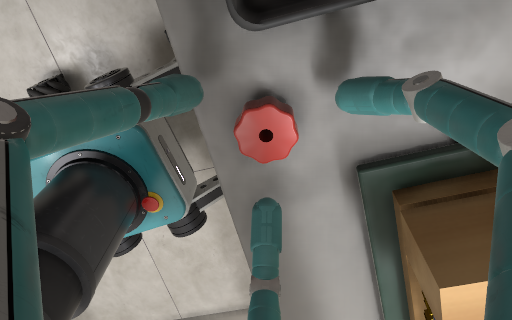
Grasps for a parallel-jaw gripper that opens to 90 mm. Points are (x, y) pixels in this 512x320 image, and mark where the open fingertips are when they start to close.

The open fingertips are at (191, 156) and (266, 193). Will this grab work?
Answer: No

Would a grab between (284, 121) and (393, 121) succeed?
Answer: No

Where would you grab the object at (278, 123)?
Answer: [[213, 120], [320, 124]]

